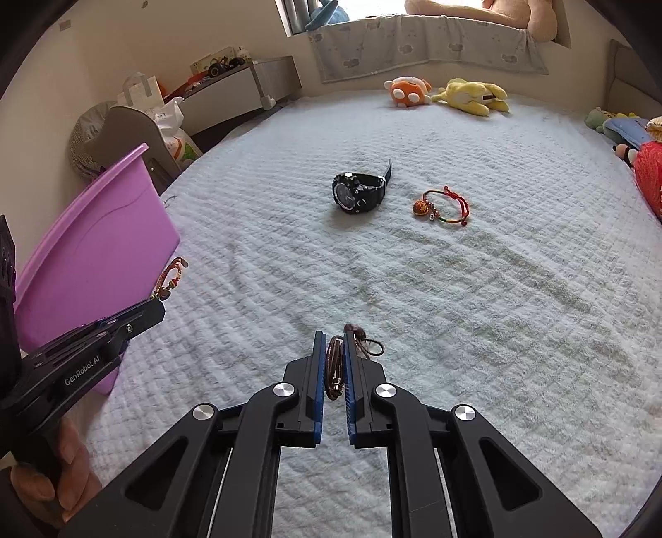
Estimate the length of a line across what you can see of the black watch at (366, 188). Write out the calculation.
Physical size ≈ 7.6 cm
Edges: (333, 198), (388, 183)
Size in pixels = sqrt((388 - 333)^2 + (198 - 183)^2) = 57 px
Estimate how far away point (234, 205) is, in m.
0.411
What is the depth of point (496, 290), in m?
0.202
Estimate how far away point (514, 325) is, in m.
0.175
